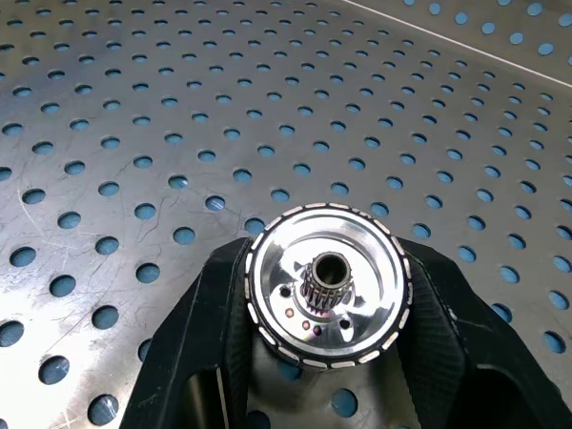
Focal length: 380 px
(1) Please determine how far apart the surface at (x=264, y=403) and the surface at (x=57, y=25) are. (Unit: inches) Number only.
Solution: 7.2
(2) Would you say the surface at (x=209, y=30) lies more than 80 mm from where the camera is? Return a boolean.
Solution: true
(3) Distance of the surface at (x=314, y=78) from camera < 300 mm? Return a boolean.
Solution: true
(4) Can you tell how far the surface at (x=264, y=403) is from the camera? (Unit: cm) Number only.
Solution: 8.9
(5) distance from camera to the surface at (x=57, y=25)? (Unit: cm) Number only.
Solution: 16.6
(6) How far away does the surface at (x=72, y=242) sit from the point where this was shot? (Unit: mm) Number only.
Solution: 106
